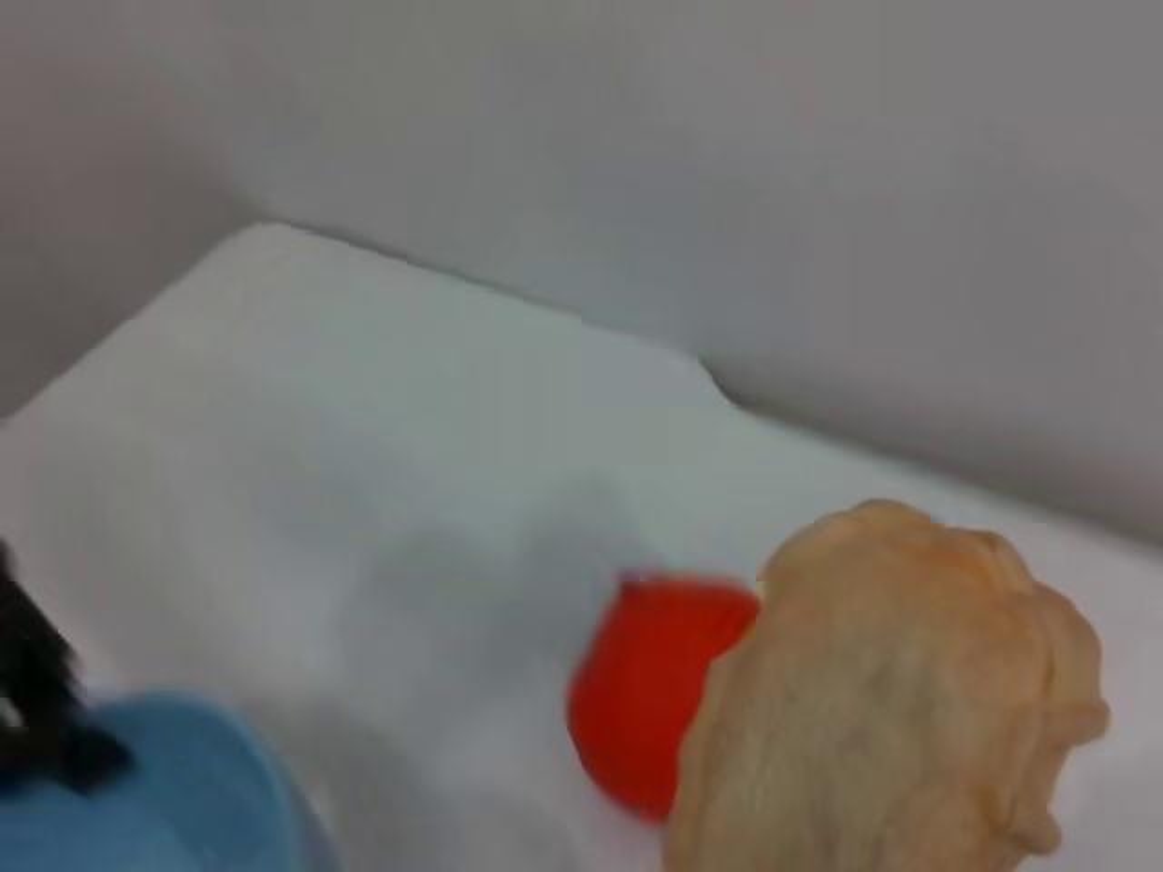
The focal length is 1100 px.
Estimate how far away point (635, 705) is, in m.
0.35
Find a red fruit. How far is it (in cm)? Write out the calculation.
Position in the image: (636, 691)
Opposite edges: (601, 789), (695, 577)
Apparent span = sqrt((695 - 601)^2 + (789 - 577)^2) = 232 px
Physical span: about 7.8 cm
Depth = focal length * physical span / apparent span = 1100 * 7.8 / 232 = 37.0 cm
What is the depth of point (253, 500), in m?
0.57
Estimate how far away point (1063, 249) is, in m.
0.38
